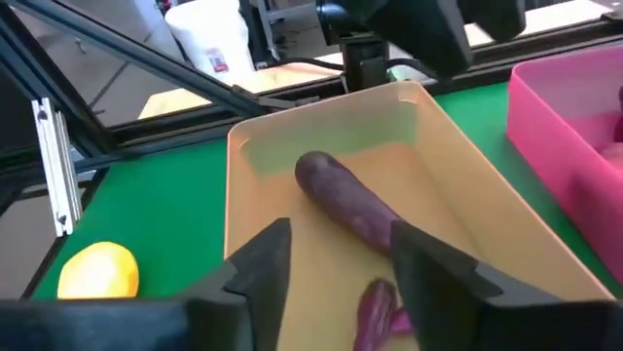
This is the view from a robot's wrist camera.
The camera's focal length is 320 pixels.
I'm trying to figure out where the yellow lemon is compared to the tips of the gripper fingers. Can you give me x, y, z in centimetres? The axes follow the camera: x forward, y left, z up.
[12.3, 16.8, -5.1]

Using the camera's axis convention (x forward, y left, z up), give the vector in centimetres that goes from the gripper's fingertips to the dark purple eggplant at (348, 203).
[14.1, -1.8, -0.2]

